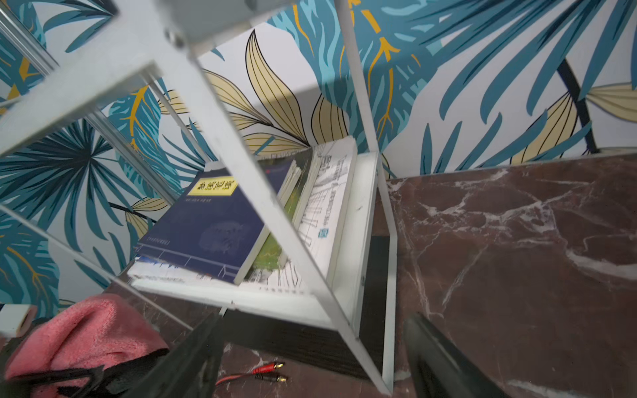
Q: Please give the horizontal and the vertical move that line up the jaws with the pink cloth at [98, 333].
A: Left: 25.9cm, down: 17.0cm.
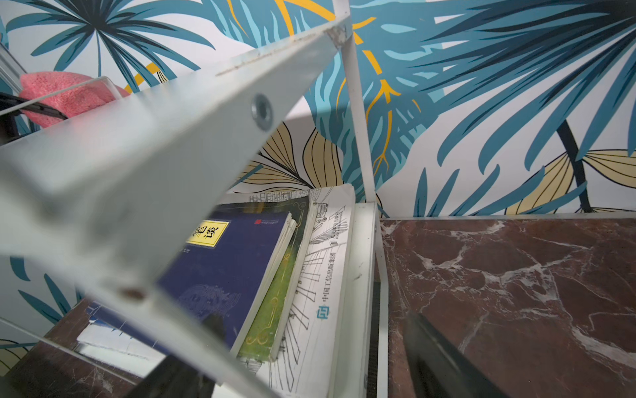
Q: Please give the horizontal and the vertical move that line up the jaws with the green-covered book at [261, 343].
A: Left: 3.7cm, down: 6.9cm.
